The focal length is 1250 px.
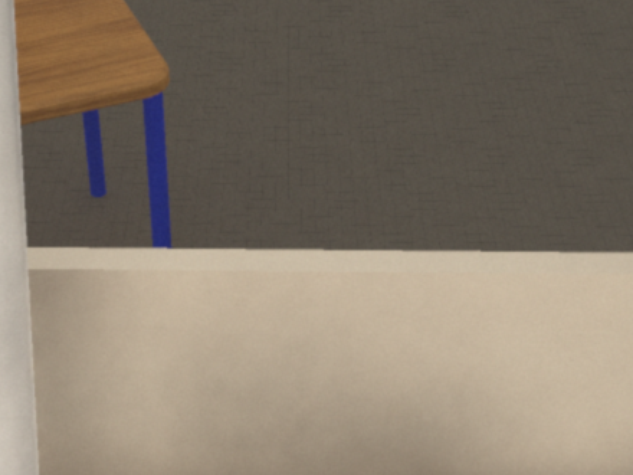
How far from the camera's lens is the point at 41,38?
5.645ft

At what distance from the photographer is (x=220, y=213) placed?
217.1 centimetres

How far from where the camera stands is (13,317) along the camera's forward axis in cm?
42.1

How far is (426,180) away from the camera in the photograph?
7.425 feet

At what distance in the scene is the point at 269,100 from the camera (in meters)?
2.464

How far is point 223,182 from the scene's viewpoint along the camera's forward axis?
2244 millimetres
